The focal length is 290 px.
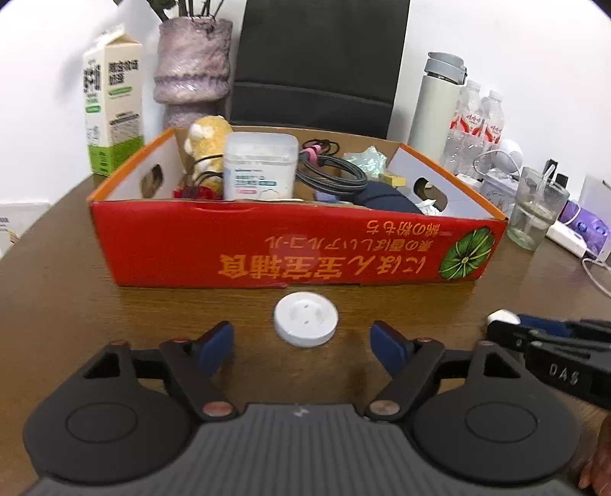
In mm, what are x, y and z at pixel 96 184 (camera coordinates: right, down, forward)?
(-293, -100, 319)

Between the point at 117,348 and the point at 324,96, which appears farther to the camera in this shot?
the point at 324,96

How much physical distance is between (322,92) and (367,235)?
0.310 m

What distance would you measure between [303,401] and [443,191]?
263 millimetres

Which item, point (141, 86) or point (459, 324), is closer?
point (459, 324)

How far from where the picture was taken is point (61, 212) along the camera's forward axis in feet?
0.836

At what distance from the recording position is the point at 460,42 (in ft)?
1.299

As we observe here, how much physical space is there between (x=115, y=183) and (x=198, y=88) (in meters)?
0.272

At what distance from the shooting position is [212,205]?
0.503 ft

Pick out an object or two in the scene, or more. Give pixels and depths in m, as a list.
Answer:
- table (76, 298): 0.165 m
- white disc (306, 319): 0.174 m
- red box (290, 244): 0.178 m

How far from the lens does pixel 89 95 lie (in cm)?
27.4

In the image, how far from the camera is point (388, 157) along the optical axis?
38.3 cm

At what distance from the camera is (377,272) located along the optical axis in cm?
20.8

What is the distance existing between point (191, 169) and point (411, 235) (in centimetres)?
29.3

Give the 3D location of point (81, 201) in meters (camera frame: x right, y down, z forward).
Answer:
(-0.281, -0.069, 0.279)

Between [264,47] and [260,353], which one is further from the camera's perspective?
[264,47]

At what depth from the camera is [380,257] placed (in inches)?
7.76

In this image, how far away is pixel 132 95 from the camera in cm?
31.1
